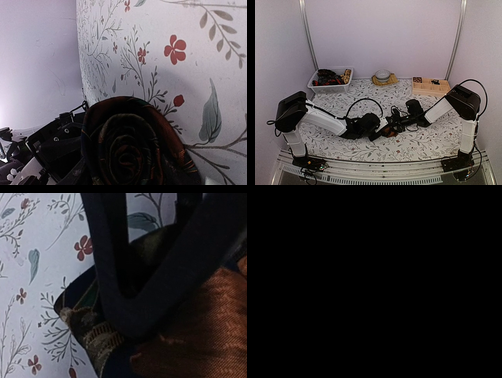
Q1. In the wrist camera image, does the gripper need to move up or down to point straight at the roll at pixel (x=225, y=328)?
A) down
B) up
A1. B) up

Q2. Left or right of the gripper: the roll at pixel (x=225, y=328)?
A) left
B) right
A2. B) right

